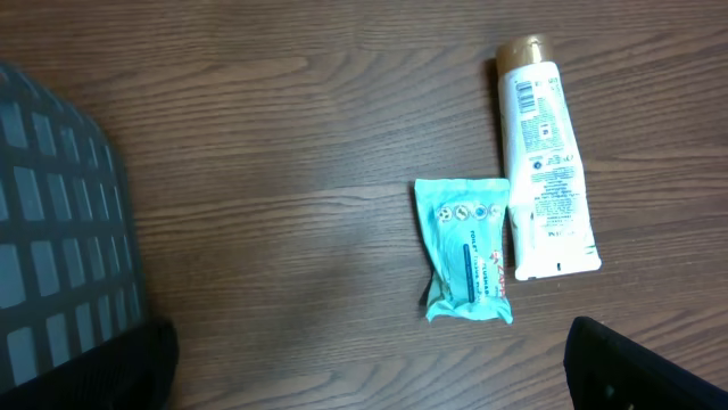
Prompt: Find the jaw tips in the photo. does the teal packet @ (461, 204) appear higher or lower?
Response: higher

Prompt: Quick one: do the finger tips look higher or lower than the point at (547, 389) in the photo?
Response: higher

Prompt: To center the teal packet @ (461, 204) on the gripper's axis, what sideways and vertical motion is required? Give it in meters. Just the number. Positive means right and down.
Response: 0.083, 0.069

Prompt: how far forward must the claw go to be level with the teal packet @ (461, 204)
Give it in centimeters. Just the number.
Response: 22.1

